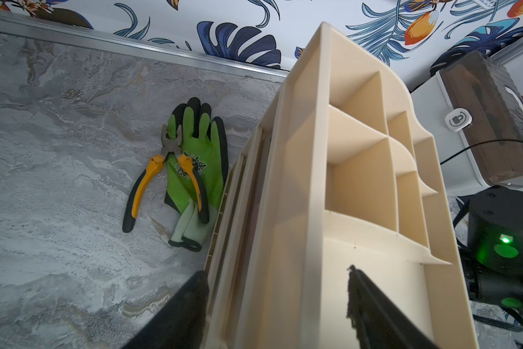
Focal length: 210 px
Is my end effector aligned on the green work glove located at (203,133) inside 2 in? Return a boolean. False
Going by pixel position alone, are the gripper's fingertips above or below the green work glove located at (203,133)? Below.
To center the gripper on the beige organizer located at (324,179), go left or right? Right.
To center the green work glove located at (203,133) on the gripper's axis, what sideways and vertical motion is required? Left by 13.2 cm, down by 2.5 cm.
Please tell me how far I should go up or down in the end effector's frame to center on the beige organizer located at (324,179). Up by 4.0 cm.
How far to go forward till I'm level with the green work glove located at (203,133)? 28.0 cm.
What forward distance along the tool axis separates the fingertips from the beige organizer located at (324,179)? 2.0 cm.
